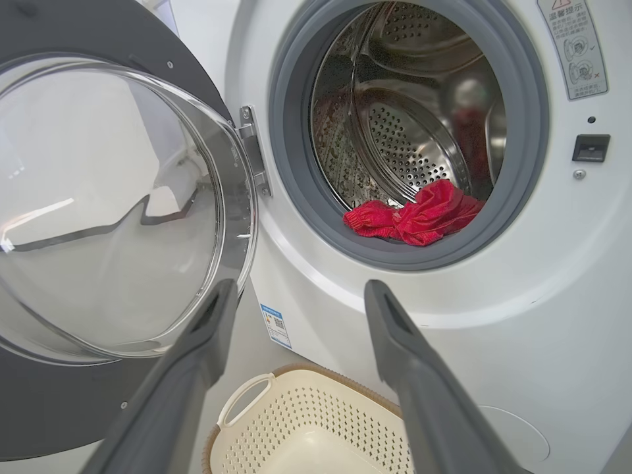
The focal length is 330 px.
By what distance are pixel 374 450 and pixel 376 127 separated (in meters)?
0.581

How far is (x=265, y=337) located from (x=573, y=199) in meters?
0.641

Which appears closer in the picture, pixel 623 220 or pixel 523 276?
pixel 623 220

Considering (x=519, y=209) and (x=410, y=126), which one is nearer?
(x=519, y=209)

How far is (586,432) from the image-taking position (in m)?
0.353

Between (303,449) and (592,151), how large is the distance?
53.4 centimetres

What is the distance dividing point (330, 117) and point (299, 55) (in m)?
0.262

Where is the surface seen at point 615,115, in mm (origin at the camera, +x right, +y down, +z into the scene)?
(219, -89, 242)

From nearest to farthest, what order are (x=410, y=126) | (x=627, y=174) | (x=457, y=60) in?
(x=627, y=174) < (x=457, y=60) < (x=410, y=126)

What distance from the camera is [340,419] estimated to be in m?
0.493

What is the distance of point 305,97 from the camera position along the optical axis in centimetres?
44.3

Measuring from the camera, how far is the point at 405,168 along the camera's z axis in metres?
0.689

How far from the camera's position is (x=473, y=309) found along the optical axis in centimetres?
38.7

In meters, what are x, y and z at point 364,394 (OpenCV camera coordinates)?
(0.065, 0.215, 0.442)

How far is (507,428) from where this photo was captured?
418mm

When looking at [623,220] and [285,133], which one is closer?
[623,220]

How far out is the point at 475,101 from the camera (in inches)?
22.94

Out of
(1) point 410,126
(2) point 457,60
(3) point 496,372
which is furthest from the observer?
(1) point 410,126

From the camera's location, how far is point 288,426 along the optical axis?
51.0 cm

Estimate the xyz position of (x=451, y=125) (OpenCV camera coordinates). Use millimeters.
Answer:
(259, -213, 633)

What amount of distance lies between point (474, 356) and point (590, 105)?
0.284 metres

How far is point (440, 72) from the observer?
0.584 metres

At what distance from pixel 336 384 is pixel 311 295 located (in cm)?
14.0
